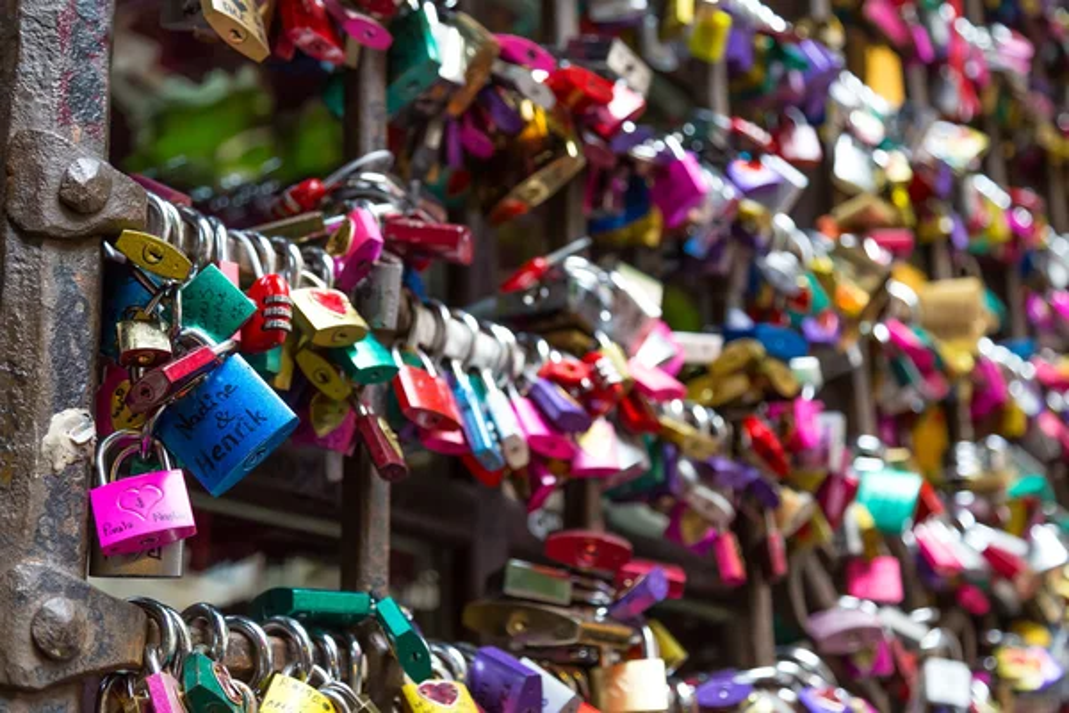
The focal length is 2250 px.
Which has the larger distance to the camera, the spot at pixel x=740, y=385 or the padlock near x=227, y=425?
The spot at pixel x=740, y=385
Depth reading at the purple padlock near x=679, y=186?
1.227 m
how far away is the spot at pixel x=310, y=391 from the camera in this shot
0.961 m
What's the distance to the pink padlock near x=138, y=501 from the camera position?
0.845 m
What's the distance between the green padlock near x=314, y=606 and the padlock near x=227, y=425?
0.100 m
